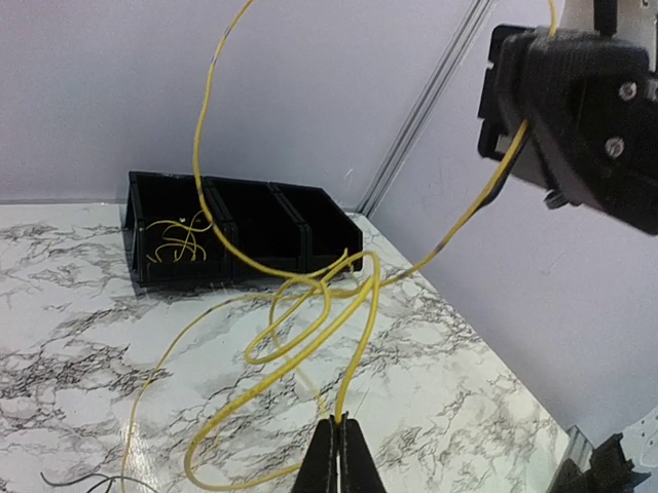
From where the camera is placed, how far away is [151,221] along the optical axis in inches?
18.49

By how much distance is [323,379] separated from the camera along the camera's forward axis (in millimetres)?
402

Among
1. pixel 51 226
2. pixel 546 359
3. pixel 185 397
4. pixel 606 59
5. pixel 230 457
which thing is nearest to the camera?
pixel 606 59

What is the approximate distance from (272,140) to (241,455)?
1.724 feet

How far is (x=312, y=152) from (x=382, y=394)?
487 mm

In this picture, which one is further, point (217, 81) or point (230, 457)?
point (217, 81)

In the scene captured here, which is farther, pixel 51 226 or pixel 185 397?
pixel 51 226

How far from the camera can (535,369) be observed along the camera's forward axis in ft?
1.975

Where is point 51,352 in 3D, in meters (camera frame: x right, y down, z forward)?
(-0.285, 0.100, 0.258)

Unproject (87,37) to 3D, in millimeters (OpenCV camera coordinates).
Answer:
(-331, -288, 319)

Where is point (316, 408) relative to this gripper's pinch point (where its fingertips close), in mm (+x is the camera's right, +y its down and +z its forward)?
(-23, 121, 271)

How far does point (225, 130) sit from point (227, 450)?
486mm

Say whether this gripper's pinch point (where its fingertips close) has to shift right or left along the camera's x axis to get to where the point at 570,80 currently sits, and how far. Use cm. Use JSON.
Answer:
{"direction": "right", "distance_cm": 5.7}

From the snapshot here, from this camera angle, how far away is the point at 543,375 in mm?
589

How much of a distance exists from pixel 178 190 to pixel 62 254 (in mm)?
200

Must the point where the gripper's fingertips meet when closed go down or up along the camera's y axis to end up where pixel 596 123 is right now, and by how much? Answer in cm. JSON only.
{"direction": "up", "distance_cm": 9.8}

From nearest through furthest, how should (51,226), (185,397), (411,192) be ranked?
(185,397)
(51,226)
(411,192)

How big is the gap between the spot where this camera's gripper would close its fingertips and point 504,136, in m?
0.148

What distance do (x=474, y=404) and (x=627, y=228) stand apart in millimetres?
414

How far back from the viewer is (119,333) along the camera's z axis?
0.321m

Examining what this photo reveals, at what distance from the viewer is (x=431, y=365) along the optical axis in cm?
50.8

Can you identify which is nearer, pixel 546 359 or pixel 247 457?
pixel 247 457

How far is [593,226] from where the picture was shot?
51.7cm

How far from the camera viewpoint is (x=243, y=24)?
1.435 feet

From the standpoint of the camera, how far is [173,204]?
0.496 m

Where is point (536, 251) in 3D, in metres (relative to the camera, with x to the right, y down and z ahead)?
(0.394, -0.005, 0.606)

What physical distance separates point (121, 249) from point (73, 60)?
0.911 ft
